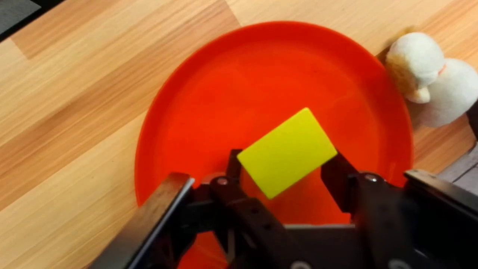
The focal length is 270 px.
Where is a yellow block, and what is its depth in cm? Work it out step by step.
Location: (294, 148)
Opposite edges: (252, 178), (322, 129)
Span in pixels = √((322 - 252)² + (178 - 129)²) = 85 px
Actual span ≈ 4.7 cm
Depth = focal length · actual span / span in pixels = 270 · 4.7 / 85 = 14.9 cm
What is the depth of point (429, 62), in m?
0.16
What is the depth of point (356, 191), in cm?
12.5
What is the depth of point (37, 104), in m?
0.17
